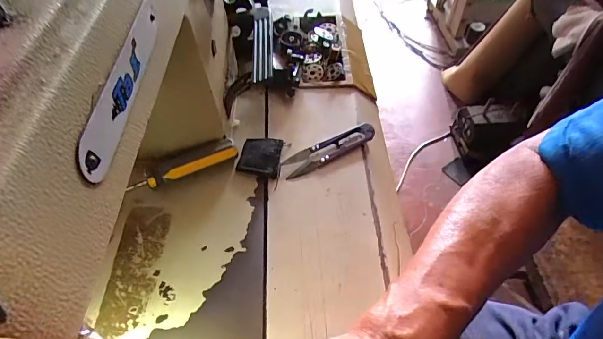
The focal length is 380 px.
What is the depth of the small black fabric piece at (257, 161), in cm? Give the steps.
Opposite edges: (240, 154), (280, 163)
Real size ≈ 3.9 cm
Size in the image = √((280 - 240)² + (163 - 154)²) = 41 px
Distance = focal length × real size / size in the image = 380 × 3.9 / 41 = 36.1 cm
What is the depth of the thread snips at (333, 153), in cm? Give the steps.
Opposite edges: (281, 166), (372, 125)
Real size ≈ 9.7 cm
Size in the image = √((372 - 281)² + (166 - 125)²) = 100 px
Distance = focal length × real size / size in the image = 380 × 9.7 / 100 = 36.9 cm
